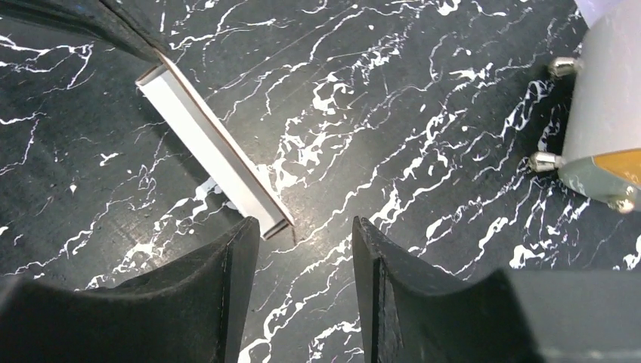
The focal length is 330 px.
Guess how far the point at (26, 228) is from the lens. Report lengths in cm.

25.3 centimetres

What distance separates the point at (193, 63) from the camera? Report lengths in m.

0.292 metres

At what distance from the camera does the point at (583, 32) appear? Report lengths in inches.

17.3 inches

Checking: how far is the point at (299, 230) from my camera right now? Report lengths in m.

0.318 metres

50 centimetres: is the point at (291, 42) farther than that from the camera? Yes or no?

no

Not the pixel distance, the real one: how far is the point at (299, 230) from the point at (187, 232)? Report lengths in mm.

102 millimetres

